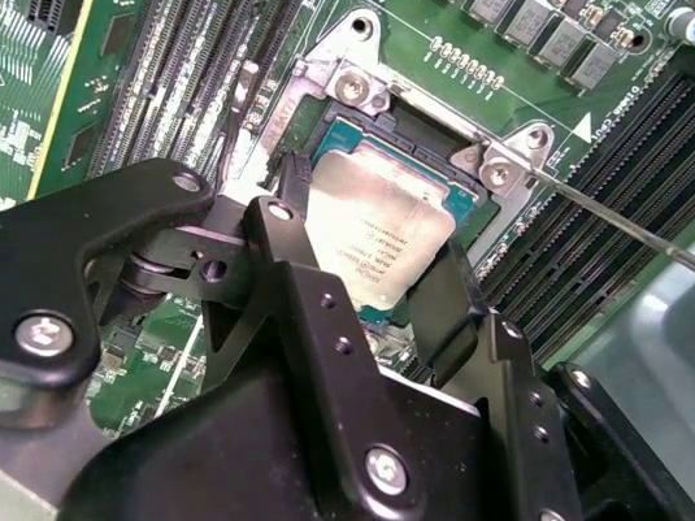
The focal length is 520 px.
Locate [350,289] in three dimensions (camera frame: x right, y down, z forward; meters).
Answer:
(0.001, 0.009, 0.157)

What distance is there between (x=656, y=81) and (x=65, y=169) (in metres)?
0.153

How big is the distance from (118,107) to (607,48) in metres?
0.125

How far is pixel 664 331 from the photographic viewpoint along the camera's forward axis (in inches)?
6.22

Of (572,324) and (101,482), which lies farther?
(572,324)

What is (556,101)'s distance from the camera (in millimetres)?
138

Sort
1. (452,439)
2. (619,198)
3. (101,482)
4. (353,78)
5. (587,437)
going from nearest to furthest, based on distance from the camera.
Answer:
(101,482) → (452,439) → (587,437) → (353,78) → (619,198)

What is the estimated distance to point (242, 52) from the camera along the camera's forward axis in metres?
0.130

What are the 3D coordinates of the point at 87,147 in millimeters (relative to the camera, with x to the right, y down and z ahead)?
(-68, -30, 131)

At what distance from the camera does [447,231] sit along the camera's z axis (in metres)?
0.147

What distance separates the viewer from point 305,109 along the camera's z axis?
0.138 metres

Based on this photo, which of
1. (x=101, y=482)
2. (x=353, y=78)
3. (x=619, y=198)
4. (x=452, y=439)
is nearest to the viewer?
(x=101, y=482)

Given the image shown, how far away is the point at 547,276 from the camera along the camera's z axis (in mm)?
164

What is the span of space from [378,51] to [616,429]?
0.336 ft

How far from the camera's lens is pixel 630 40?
0.130 metres

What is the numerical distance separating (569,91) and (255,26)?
8.3 cm

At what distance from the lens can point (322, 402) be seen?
6.9 cm

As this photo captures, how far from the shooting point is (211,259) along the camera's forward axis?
0.352ft

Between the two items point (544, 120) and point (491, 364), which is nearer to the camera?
point (491, 364)

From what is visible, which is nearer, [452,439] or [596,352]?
[452,439]

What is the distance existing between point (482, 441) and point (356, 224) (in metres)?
0.074

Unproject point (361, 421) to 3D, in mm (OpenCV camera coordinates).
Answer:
(2, 21, 69)

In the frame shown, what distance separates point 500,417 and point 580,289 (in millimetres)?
91
